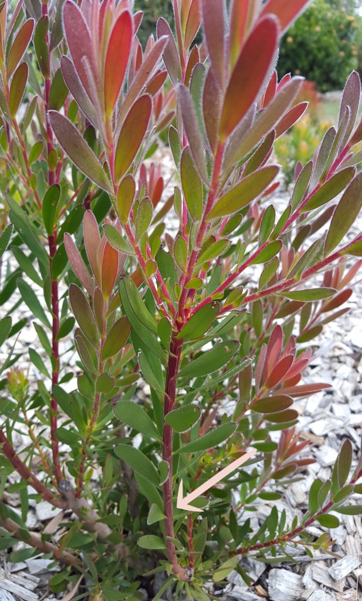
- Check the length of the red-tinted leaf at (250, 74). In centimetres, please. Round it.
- 7 cm
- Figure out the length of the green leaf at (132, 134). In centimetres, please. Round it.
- 6 cm
